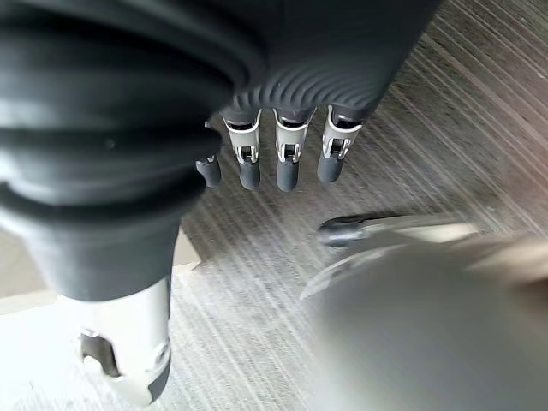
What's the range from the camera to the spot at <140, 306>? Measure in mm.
About 67 millimeters
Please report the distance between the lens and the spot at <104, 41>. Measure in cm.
About 4.3 centimeters
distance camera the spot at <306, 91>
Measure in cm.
About 8.7 centimeters
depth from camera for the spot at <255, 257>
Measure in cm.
About 64.8 centimeters
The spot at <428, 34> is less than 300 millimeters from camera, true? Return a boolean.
False
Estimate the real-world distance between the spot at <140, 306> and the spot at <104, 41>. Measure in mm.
About 55 millimeters
